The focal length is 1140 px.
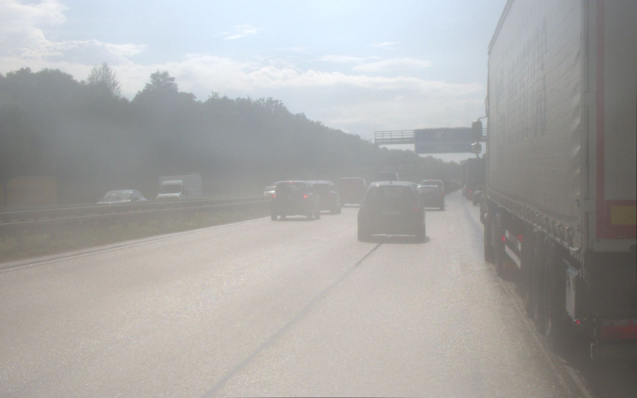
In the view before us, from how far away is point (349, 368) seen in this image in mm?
9245

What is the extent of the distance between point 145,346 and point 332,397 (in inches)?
107

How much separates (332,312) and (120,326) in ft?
8.66

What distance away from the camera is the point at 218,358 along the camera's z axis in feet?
31.9

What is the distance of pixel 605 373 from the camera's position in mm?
7002

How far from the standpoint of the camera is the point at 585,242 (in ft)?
24.0

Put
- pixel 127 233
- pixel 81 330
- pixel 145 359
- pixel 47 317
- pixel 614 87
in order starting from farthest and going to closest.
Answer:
pixel 127 233 > pixel 47 317 > pixel 81 330 > pixel 145 359 > pixel 614 87

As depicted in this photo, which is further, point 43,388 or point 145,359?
point 145,359

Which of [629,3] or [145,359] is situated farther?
[145,359]

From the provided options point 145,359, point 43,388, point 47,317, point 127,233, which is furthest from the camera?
point 127,233

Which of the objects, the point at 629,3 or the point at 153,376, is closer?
the point at 629,3

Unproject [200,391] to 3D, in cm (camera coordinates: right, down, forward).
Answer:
(-84, 142, 823)

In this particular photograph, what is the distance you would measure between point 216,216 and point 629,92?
3378cm

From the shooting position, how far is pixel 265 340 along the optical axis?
1096 cm

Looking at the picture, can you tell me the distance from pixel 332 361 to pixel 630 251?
10.5 feet

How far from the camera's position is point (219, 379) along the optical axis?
8.80 meters

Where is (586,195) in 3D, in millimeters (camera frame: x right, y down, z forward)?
(1726, 4, 7264)

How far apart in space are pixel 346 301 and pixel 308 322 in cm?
217

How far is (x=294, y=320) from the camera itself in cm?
1245

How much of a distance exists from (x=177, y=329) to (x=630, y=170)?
5603 mm

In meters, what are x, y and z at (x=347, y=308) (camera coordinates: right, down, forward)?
(0.37, 1.36, 13.70)

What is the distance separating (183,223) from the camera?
3574cm

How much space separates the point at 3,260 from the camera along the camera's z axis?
21247 millimetres
